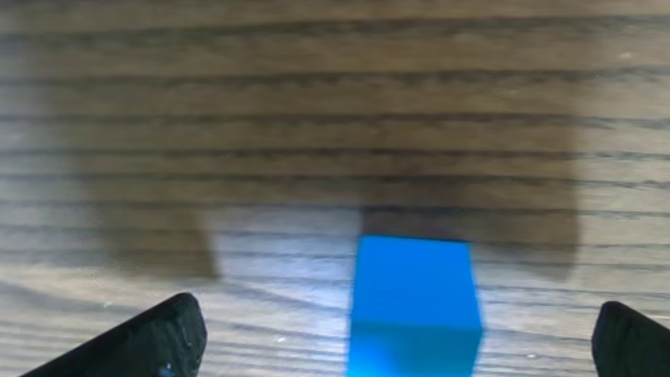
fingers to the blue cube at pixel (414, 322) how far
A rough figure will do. 0.02 m
